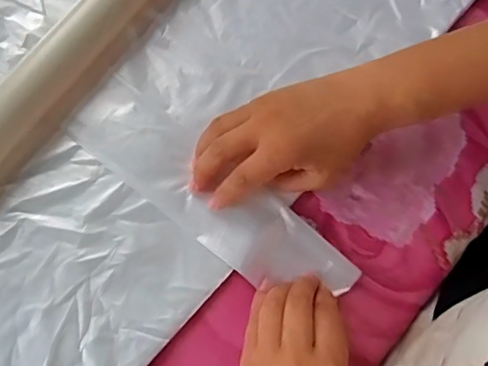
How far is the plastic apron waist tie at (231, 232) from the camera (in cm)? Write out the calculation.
Opposite edges: (92, 97), (338, 294)
Physical span ≈ 24.0 cm
Span in the image = √((338 - 92)² + (294 - 97)²) = 315 px
Focal length ≈ 500 px
Depth = focal length × physical span / span in the image = 500 × 24.0 / 315 = 38.1 cm
